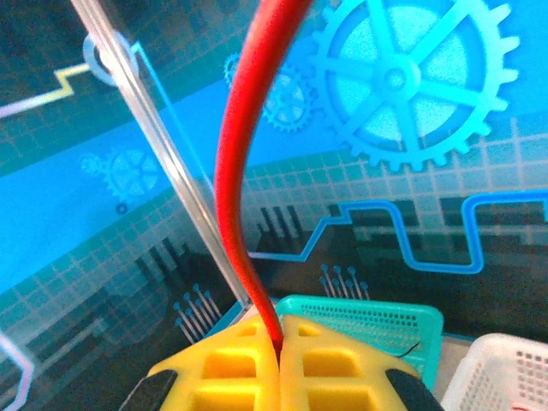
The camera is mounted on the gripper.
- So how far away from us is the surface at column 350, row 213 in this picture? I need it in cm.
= 65.6
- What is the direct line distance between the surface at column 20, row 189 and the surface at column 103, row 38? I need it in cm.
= 38.6
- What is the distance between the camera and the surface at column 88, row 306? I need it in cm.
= 74.1
